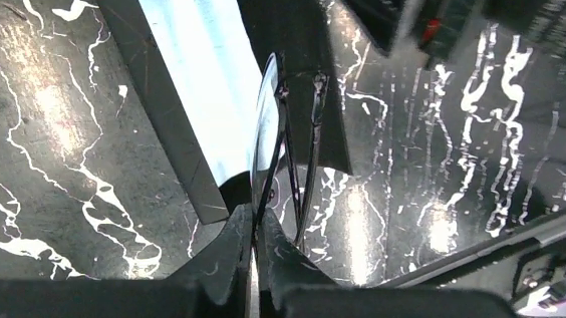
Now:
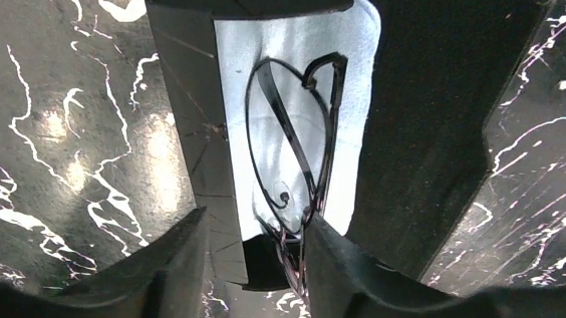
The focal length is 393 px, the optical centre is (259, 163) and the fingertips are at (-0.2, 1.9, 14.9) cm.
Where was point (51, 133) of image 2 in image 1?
[40, 136]
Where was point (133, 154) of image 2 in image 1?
[105, 135]
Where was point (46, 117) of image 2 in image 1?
[33, 121]
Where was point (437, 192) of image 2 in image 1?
[314, 55]
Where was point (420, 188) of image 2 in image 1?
[306, 62]
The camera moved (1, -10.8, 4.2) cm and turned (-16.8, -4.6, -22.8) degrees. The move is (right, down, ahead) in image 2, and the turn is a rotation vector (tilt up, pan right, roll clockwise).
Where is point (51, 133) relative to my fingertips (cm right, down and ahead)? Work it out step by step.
Match in image 1: (40, 136)
Lens distortion: small
With the camera's turn undone = (40, 136) rotated by (16.8, 4.6, 22.8) degrees = (112, -64)
Disparity in y = -64 - 133 = -197 px
Pixels from centre = -64 - 163 = -227 px
Depth = (focal length * move down - pixels from centre * move ahead) / disparity = (393 * (-10.8) - (-227) * 4.2) / (-197) = (-4244.4 - (-953.4)) / (-197) = -3291 / (-197) = 16.7 cm
Right of the camera = (x - centre x) * depth / focal length = (51 - 259) * 16.7 / 393 = -8.8 cm
Down from the camera = (y - centre y) * depth / focal length = (133 - 163) * 16.7 / 393 = -1.3 cm
Offset = (right, down, depth) - fingertips = (-8.8, -1.3, 16.7) - (-0.2, 1.9, 14.9) = (-8.6, -3.2, 1.8) cm
Would closing now pinch that exact spot? no
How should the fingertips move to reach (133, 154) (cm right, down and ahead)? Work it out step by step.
Match in image 1: (105, 135)
Lens distortion: small
With the camera's turn undone = (105, 135) rotated by (16.8, 4.6, 22.8) degrees = (176, -38)
Disparity in y = -38 - 154 = -192 px
Pixels from centre = -38 - 163 = -201 px
Depth = (focal length * move down - pixels from centre * move ahead) / disparity = (393 * (-10.8) - (-201) * 4.2) / (-192) = (-4244.4 - (-844.2)) / (-192) = -3400.2 / (-192) = 17.7 cm
Right of the camera = (x - centre x) * depth / focal length = (133 - 259) * 17.7 / 393 = -5.7 cm
Down from the camera = (y - centre y) * depth / focal length = (154 - 163) * 17.7 / 393 = -0.4 cm
Offset = (right, down, depth) - fingertips = (-5.7, -0.4, 17.7) - (-0.2, 1.9, 14.9) = (-5.5, -2.3, 2.8) cm
Would closing now pinch that exact spot? no
